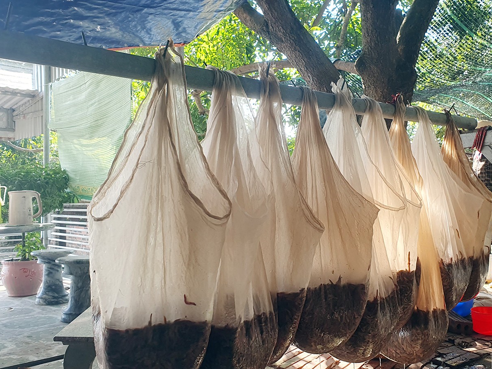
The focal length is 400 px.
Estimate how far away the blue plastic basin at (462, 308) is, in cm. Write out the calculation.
Edge pixels: (451, 311), (473, 305)
Actual size ~ 17.4 cm
Apparent size = sqrt((473 - 451)**2 + (311 - 305)**2) = 23 px
Distance from the camera = focal length * actual size / apparent size = 400 * 17.4 / 23 = 302.6 cm
